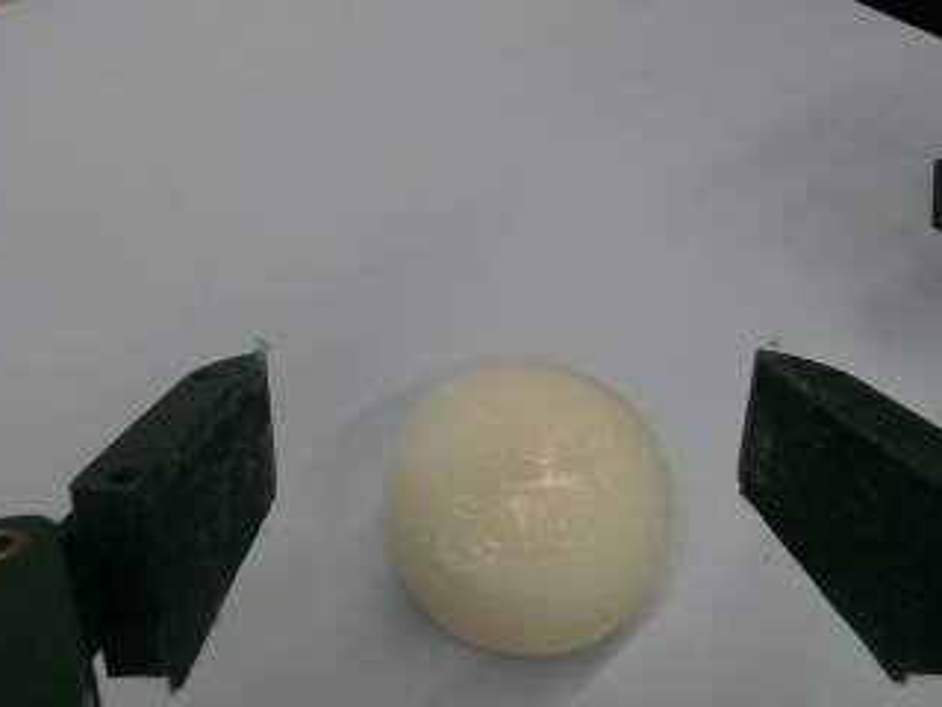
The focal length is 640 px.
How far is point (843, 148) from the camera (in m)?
0.278
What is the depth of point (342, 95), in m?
0.280
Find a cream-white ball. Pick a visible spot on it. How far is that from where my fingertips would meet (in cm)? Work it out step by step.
Where the fingertips would meet: at (496, 396), depth: about 11.4 cm
Cream-white ball: at (531, 505), depth: about 13.6 cm
Ahead = object depth - fingertip depth = 13.6 - 11.4 = 2.2 cm
Right of the fingertips: about 0.9 cm
Down from the fingertips: about 2.5 cm
Distance = sqrt(ahead^2 + right^2 + down^2) = sqrt(2.2^2 + 0.9^2 + 2.5^2) = 3.4 cm
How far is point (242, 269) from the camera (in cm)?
21.7
